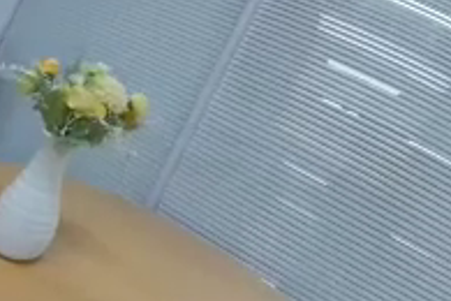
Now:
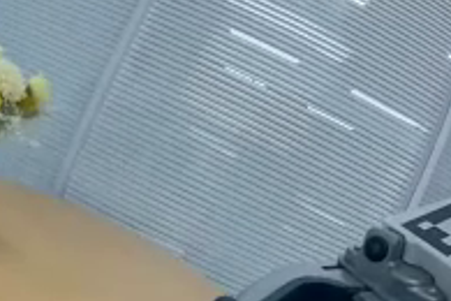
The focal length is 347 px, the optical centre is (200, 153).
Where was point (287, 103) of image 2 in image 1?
[387, 134]
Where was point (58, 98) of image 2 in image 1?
[157, 119]
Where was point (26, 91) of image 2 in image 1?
[128, 105]
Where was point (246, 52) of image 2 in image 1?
[343, 81]
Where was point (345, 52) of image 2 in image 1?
[445, 81]
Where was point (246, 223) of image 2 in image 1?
[331, 251]
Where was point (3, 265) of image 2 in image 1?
[94, 260]
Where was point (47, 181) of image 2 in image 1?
[141, 196]
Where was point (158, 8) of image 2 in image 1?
[252, 37]
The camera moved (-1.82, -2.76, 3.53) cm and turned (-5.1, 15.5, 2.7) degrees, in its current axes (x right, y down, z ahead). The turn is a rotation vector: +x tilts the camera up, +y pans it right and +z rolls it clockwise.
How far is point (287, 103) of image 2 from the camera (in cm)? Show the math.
Match in image 1: (387, 134)
Lens distortion: too large to triangulate
Depth by eye: about 108.4 cm
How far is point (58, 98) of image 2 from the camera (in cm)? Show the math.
Match in image 1: (157, 119)
Lens distortion: too large to triangulate
Depth by eye: about 110.5 cm
